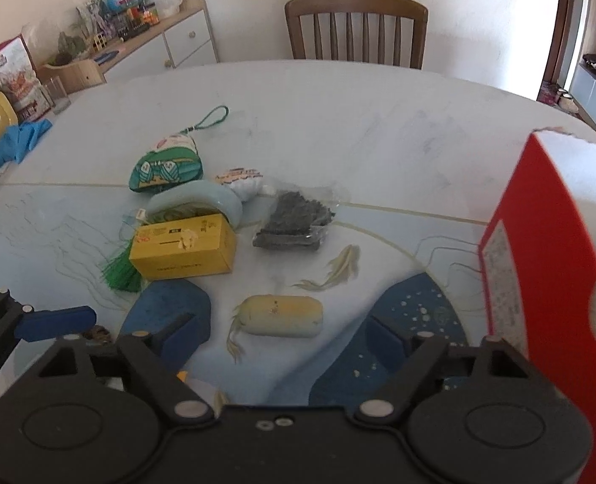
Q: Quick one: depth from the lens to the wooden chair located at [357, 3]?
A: Around 768 millimeters.
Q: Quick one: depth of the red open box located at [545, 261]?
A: Around 119 millimeters.
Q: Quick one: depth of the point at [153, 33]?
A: Around 699 millimeters.
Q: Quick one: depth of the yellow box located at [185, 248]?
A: Around 201 millimeters.
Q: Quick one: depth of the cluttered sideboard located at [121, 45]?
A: Around 663 millimeters.
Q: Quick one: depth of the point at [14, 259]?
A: Around 257 millimeters.
